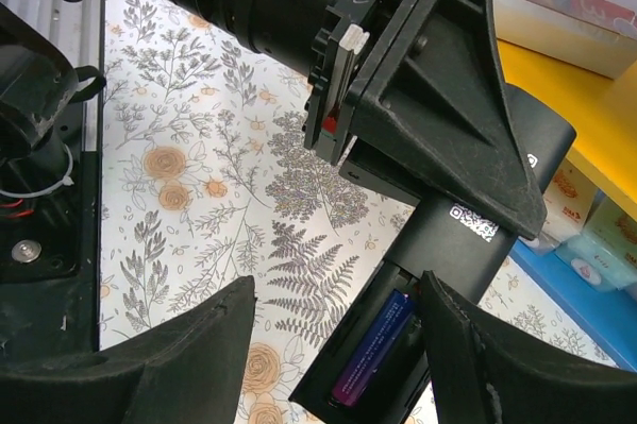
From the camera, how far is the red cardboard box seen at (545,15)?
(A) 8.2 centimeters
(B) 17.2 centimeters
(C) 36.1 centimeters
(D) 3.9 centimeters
C
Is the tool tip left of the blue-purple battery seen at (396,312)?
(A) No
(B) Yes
B
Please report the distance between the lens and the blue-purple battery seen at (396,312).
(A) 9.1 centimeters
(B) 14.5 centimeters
B
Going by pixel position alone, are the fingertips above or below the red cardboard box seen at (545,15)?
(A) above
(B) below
B
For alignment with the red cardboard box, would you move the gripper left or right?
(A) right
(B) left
A
